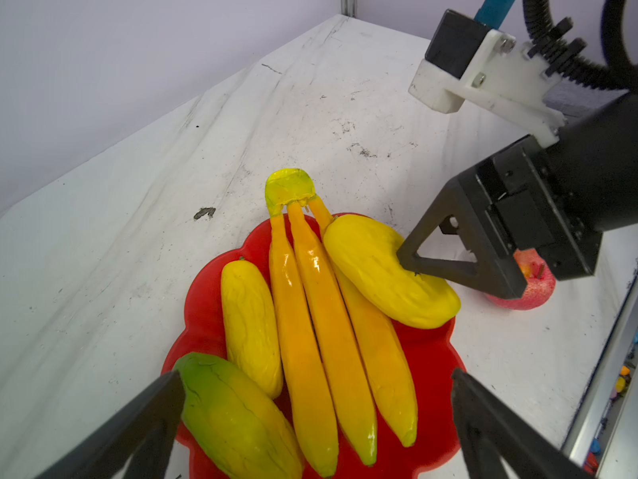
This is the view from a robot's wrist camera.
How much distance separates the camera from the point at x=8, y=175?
17.1 in
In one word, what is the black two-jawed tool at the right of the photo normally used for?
Gripping
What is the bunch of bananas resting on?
The bunch of bananas is resting on a red plate with a scalloped edge.
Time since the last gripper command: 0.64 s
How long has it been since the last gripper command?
It has been 0.64 s since the last gripper command.
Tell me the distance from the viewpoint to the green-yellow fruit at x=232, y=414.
7.4 in
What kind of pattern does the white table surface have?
Grey marble-like veins
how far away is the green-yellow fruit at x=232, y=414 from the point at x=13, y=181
21.8 in
